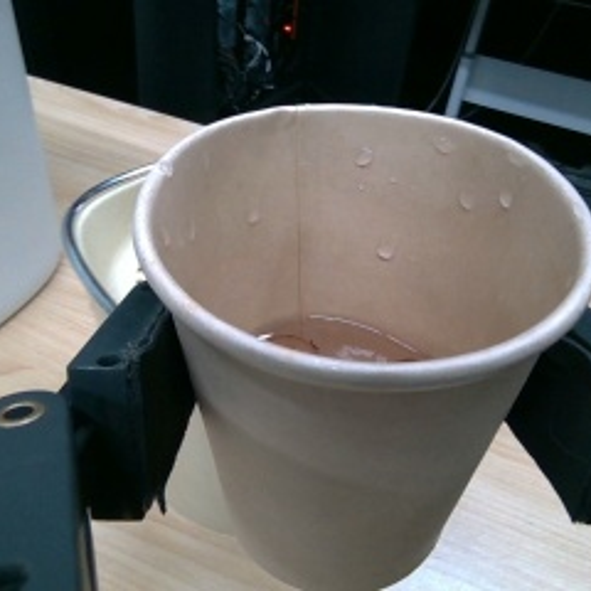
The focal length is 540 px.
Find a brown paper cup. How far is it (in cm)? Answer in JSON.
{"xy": [360, 370], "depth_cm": 5.7}
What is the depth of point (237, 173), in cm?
10.1
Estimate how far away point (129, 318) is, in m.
0.080
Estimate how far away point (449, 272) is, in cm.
11.3
